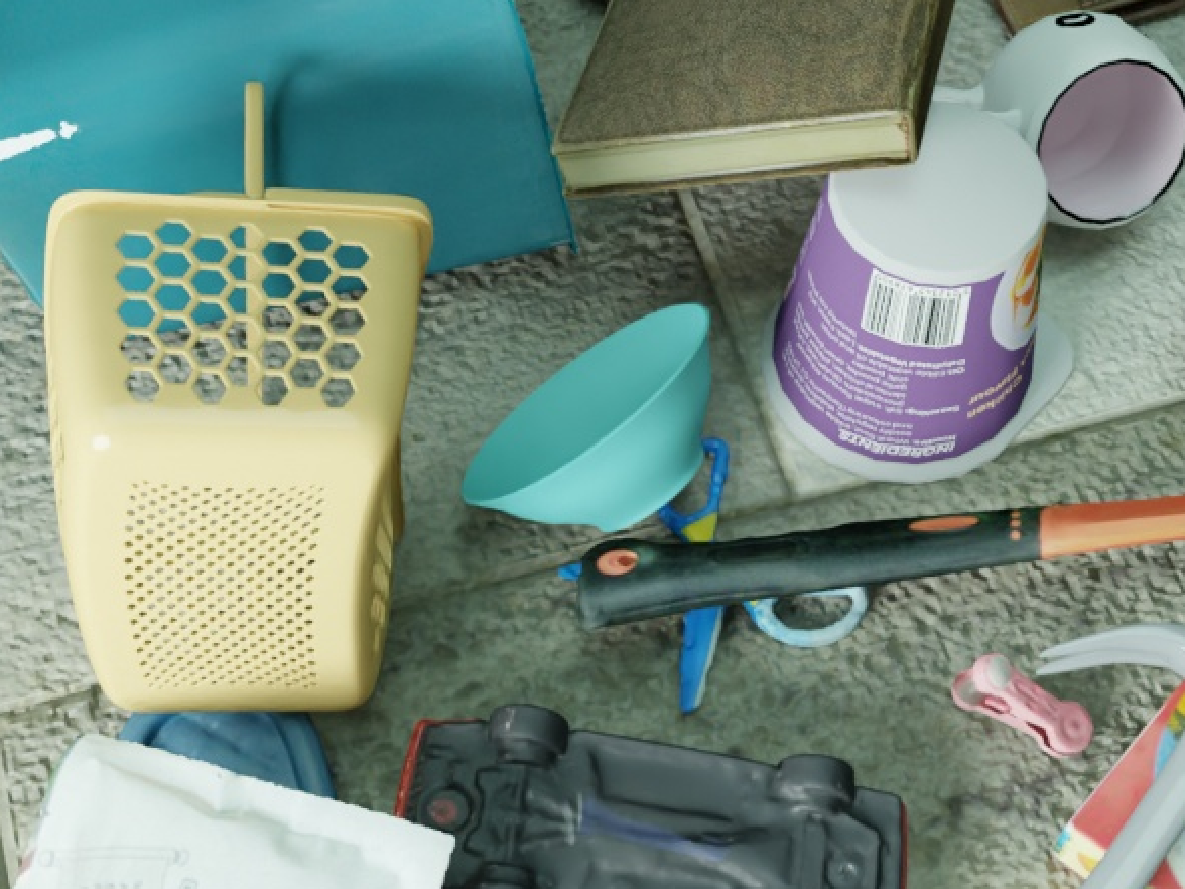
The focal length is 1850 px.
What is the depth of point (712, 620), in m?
0.742
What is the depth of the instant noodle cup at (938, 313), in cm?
74.8
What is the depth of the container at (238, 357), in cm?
66.4
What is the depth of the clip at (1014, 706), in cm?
72.3
